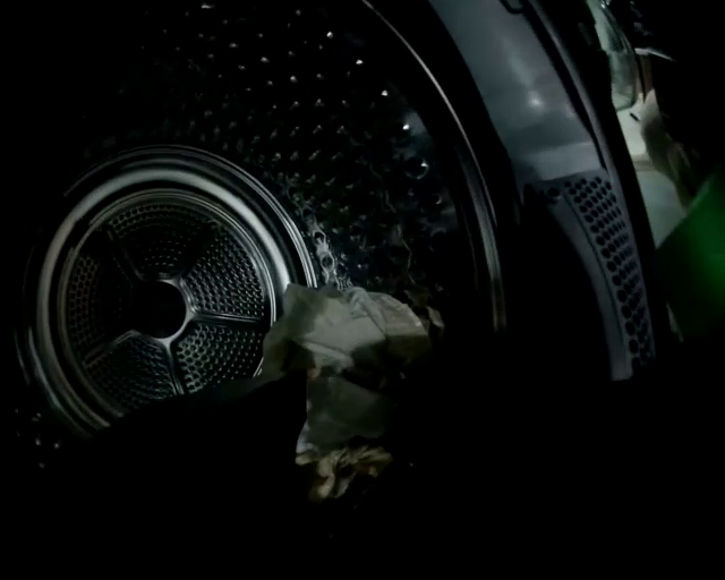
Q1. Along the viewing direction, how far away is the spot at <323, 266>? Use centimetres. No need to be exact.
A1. Roughly 36 centimetres from the viewpoint.

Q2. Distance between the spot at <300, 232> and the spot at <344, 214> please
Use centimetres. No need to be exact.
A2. Looks like 13 centimetres.

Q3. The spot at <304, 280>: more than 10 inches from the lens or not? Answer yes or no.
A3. yes

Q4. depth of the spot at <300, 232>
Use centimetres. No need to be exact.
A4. Roughly 35 centimetres.

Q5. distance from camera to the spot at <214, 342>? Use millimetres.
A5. Approximately 238 millimetres.

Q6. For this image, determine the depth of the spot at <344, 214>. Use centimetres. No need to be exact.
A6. The spot at <344, 214> sits about 26 centimetres away.

